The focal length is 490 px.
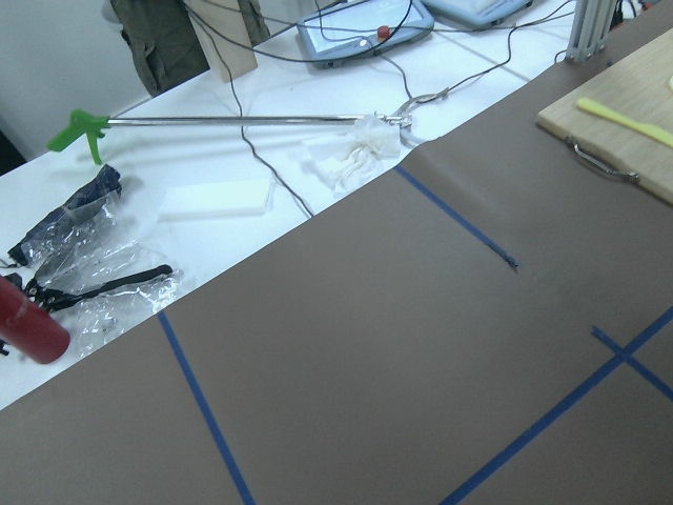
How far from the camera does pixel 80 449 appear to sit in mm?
560

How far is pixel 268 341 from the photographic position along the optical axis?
0.604 m

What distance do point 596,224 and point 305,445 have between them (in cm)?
45.0

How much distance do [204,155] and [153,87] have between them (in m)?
0.602

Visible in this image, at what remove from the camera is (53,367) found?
76.2cm

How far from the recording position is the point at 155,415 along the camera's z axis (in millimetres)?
570

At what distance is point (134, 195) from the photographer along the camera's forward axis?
3.219 feet

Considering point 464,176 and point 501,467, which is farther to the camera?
point 464,176

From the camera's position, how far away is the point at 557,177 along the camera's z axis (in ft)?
2.240

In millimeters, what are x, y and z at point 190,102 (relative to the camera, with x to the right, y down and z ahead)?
(-343, -359, 1149)

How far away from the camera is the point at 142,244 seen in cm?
88.8

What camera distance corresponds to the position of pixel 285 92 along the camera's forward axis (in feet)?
3.629

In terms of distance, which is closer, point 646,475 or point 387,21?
point 646,475

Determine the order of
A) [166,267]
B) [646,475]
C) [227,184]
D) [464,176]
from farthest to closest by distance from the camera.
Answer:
1. [227,184]
2. [166,267]
3. [464,176]
4. [646,475]

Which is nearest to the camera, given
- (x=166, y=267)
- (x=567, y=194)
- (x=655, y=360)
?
(x=655, y=360)

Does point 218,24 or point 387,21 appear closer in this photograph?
point 218,24

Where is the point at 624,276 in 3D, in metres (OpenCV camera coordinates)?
(0.337, 0.024, 0.574)

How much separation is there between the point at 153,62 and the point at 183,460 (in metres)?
1.230

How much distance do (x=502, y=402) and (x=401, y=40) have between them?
2.891ft

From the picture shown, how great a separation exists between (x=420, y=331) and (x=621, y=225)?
295 mm

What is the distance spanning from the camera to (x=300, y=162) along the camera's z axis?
3.124 feet

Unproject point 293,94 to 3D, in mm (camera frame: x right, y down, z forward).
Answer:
(-97, -361, 1095)

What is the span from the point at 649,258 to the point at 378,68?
72.2 cm
